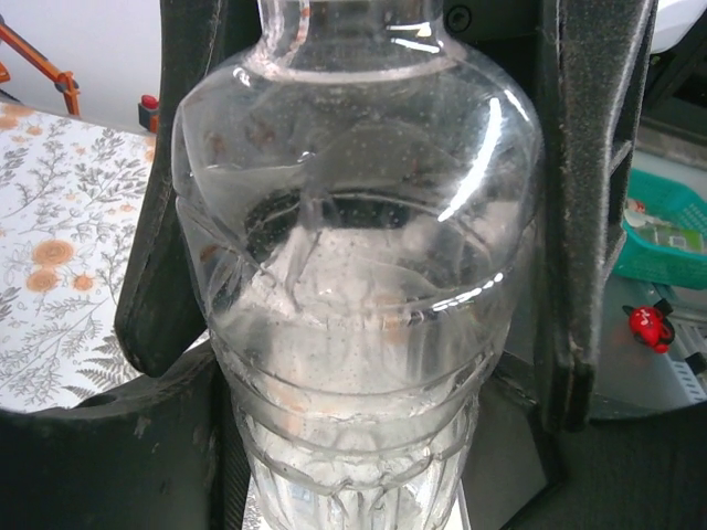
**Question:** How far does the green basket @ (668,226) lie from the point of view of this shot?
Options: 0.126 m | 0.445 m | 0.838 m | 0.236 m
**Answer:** 0.838 m

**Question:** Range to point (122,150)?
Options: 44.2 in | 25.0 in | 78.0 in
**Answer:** 25.0 in

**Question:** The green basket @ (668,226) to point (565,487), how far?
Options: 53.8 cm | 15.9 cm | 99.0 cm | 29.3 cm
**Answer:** 99.0 cm

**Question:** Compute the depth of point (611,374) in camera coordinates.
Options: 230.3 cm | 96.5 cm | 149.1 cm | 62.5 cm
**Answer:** 62.5 cm

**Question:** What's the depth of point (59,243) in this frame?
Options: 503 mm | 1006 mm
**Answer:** 503 mm

